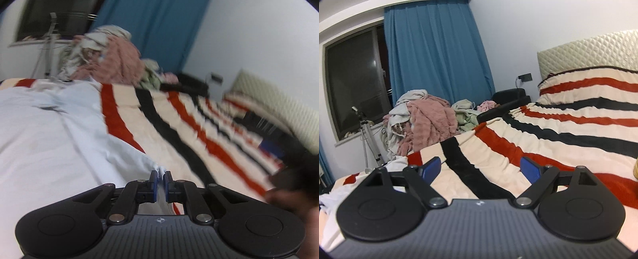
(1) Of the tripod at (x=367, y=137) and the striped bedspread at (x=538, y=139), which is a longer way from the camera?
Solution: tripod
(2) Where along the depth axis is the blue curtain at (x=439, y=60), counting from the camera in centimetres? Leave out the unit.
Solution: 181.0
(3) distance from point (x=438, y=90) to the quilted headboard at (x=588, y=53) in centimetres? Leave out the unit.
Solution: 173.3
